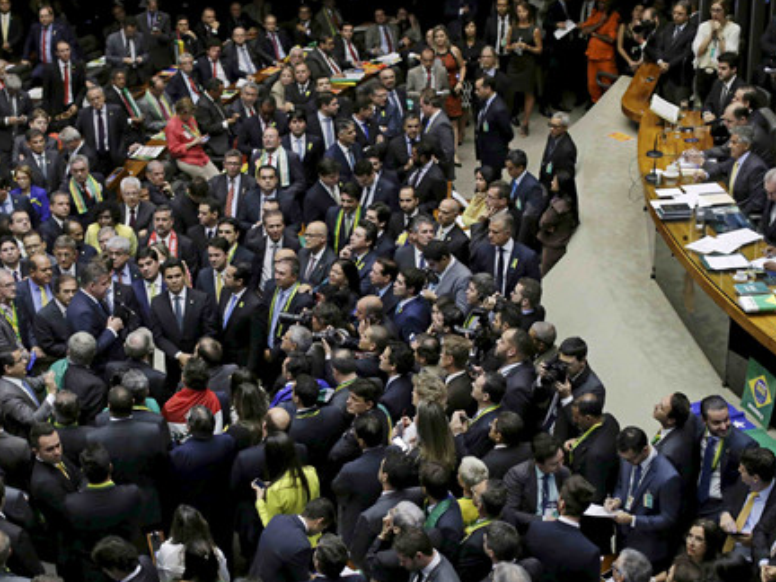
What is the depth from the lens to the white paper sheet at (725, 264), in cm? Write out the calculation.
Edge pixels: (703, 263), (749, 261)
True size parallel to the image plane ~ 34.4 cm
Size in pixels = sqrt((749 - 703)**2 + (263 - 261)**2) = 46 px
Focal length ~ 1230 px
Distance = focal length * true size / size in pixels = 1230 * 34.4 / 46 = 919.8 cm
